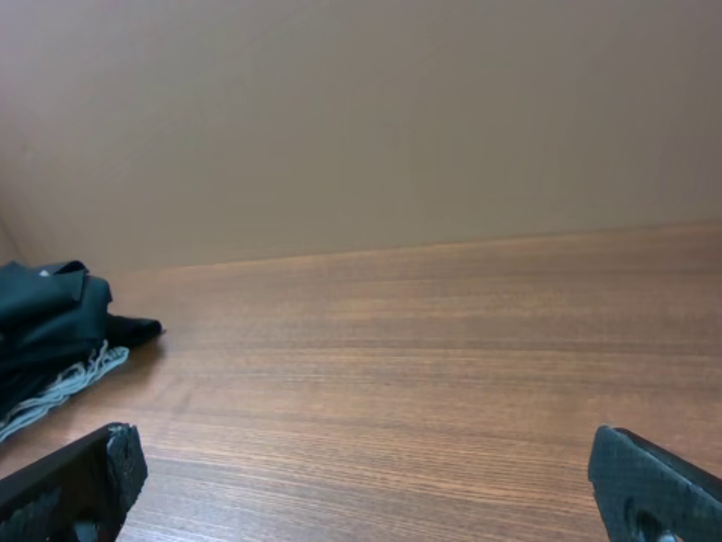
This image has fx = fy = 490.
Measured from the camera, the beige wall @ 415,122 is 579 mm away.
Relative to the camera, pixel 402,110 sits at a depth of 577 mm.
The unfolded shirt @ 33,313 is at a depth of 491 mm.
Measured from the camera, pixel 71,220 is 857 mm away.
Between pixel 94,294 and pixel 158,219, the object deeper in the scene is pixel 158,219.
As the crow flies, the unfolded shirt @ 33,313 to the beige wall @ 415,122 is 460 mm.
